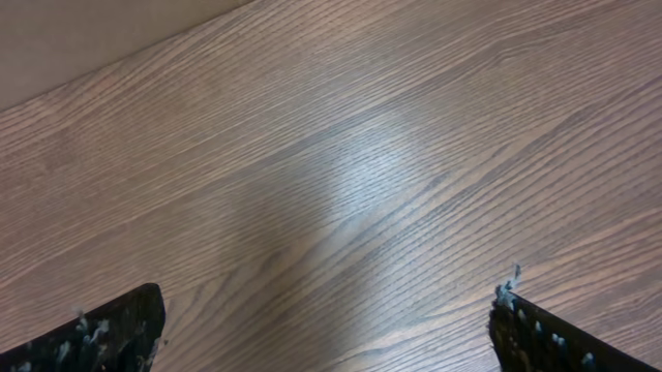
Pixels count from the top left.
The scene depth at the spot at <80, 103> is 35 centimeters.
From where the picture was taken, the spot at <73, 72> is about 35 centimeters away.
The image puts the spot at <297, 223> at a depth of 34 centimeters.
